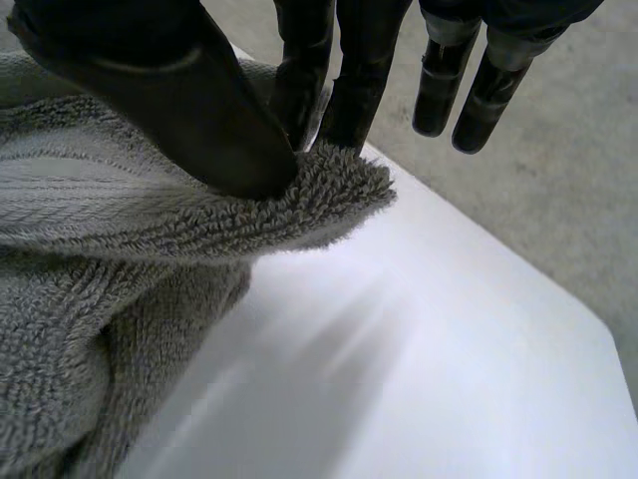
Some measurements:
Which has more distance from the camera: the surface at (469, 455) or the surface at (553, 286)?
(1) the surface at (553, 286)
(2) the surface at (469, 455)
1

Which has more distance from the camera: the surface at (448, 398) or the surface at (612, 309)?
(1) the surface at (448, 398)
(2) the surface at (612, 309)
2

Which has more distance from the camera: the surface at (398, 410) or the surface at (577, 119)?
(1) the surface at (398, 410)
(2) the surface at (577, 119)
2

